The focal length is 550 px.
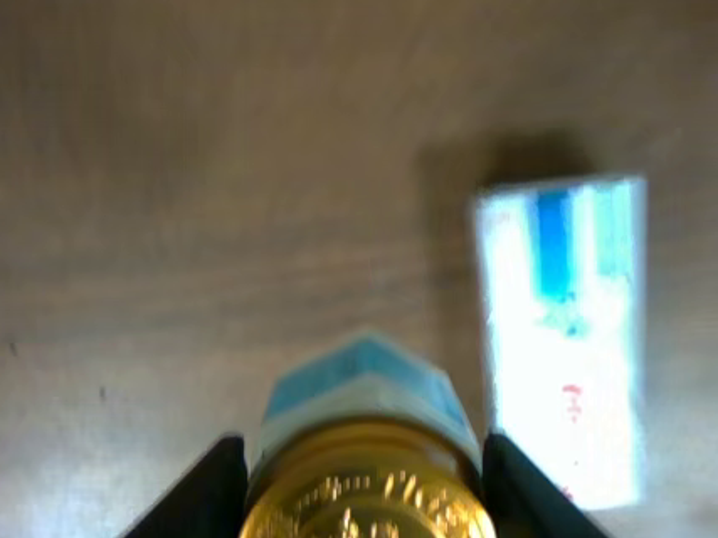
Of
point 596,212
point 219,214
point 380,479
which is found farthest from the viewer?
point 219,214

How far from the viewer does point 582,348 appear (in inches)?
7.25

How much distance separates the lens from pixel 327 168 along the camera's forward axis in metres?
0.200

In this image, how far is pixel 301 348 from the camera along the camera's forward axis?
216 mm

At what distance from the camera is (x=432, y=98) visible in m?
0.194

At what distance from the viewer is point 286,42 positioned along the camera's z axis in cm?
19.0

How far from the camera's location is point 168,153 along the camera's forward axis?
0.655 ft

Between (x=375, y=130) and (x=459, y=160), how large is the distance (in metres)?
0.032

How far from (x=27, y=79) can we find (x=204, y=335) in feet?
0.365

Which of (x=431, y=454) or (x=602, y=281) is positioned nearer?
(x=431, y=454)

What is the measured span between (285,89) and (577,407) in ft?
0.499

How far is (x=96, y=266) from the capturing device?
210 millimetres

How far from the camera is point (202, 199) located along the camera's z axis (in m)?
0.203

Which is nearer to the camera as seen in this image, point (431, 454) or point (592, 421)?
point (431, 454)

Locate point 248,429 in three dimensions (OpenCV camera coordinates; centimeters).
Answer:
(-4.5, 6.6, 22.5)

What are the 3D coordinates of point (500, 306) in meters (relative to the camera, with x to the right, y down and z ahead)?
(0.048, 0.013, 0.183)

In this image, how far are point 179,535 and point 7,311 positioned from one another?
193mm

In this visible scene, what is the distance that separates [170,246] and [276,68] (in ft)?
0.251

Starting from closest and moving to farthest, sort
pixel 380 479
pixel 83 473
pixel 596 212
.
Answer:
pixel 380 479 < pixel 596 212 < pixel 83 473

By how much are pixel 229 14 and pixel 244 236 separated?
0.078 meters

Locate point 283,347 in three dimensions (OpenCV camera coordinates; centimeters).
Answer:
(-3.0, 3.1, 21.6)

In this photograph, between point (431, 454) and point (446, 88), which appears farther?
point (446, 88)

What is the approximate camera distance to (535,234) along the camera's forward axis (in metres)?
0.177
